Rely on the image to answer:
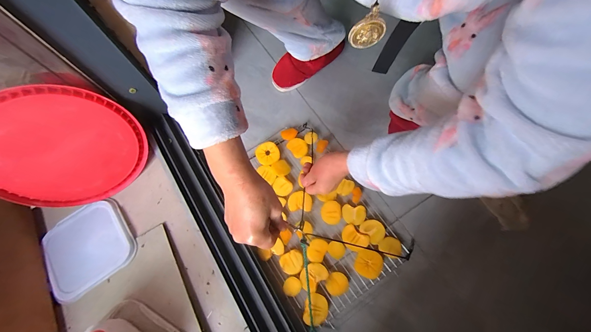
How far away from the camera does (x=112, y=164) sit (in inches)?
25.26

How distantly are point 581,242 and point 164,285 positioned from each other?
112.0 centimetres

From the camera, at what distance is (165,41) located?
0.255 metres

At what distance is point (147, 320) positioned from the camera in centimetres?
55.4

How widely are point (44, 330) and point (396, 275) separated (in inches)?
30.12

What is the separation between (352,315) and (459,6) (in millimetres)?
570

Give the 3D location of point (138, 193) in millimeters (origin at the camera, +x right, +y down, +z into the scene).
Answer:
(-422, 75, 679)

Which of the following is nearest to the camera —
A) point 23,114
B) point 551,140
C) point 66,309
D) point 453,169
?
point 551,140

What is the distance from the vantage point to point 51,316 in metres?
0.555

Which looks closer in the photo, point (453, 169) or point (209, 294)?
point (453, 169)

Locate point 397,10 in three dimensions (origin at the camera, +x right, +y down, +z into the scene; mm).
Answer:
(105, -161, 262)

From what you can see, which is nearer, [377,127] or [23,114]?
[23,114]

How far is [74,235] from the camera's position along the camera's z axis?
0.616 meters

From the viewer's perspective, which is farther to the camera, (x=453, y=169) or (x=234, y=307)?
(x=234, y=307)

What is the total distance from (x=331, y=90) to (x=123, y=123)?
560mm

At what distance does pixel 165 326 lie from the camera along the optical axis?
546 mm

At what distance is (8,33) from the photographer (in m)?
0.426

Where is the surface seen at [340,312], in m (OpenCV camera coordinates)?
(0.098, 0.319, 0.548)

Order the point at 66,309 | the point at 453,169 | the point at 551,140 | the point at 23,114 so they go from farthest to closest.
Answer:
the point at 66,309, the point at 23,114, the point at 453,169, the point at 551,140

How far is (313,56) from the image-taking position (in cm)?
68.0

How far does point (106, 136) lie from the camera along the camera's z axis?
60.4cm

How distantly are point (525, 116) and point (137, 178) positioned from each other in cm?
79.1

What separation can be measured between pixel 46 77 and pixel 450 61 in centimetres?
73.6
